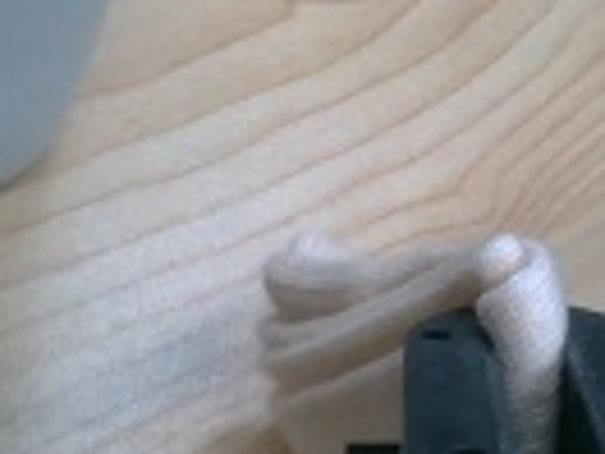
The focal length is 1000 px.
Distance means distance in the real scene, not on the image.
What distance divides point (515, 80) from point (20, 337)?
13.9 cm

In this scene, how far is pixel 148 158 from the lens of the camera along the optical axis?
18.3 cm

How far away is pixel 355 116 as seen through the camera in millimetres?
210

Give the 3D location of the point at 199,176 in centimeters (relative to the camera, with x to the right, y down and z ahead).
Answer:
(-1.8, -0.9, 18.4)

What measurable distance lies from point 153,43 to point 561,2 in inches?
4.85

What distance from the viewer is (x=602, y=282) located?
206 millimetres

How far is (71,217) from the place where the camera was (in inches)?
6.63

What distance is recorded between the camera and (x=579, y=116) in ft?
0.79

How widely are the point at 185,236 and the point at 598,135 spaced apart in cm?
11.5

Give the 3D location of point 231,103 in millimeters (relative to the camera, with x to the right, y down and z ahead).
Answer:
(-13, -23, 199)

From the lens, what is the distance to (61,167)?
0.573 ft

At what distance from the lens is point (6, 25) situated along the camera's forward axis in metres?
0.13

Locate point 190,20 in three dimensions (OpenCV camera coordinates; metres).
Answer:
(-0.022, -0.041, 0.211)

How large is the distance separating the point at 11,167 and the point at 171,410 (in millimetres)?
45

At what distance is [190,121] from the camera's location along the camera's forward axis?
192 mm

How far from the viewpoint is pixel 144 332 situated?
0.523ft
